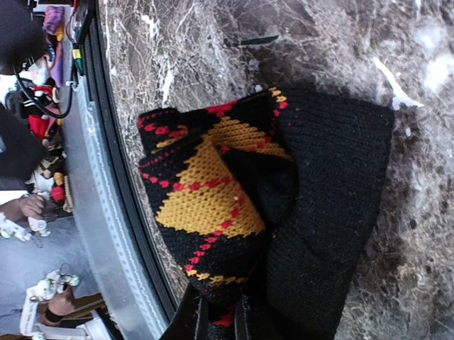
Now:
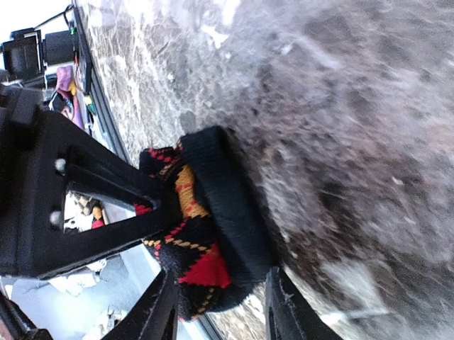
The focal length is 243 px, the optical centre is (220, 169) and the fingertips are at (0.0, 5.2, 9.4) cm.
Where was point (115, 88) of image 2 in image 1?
[126, 54]
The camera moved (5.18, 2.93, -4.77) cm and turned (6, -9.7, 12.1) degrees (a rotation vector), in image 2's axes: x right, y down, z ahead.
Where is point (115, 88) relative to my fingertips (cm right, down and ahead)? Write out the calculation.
In image 1: (126, 54)
Lens distortion: significant, but it mostly cancels in the depth
Corrected for the turn = (126, 54) rotated by (-6, 9.7, -12.1) degrees = (156, 105)
Disparity in x = 156 − 115 = 41 px
Pixels from centre = 156 − 220 = -64 px
Depth = (focal length × move right − pixels from centre × move ahead) / disparity = (243 × 5.18 − (-64) × (-4.77)) / 41 = (1258.74 − 305.28) / 41 = 953.46 / 41 = 23.3 cm
Right of the camera ≈ -11.2 cm
Down from the camera ≈ -8.7 cm
From the fingertips = (right, down, depth) − fingertips = (-11.2, -8.7, 23.3) − (0.0, 5.2, 9.4) = (-11.2, -13.9, 13.9) cm
Is that point where the fingertips would close? no
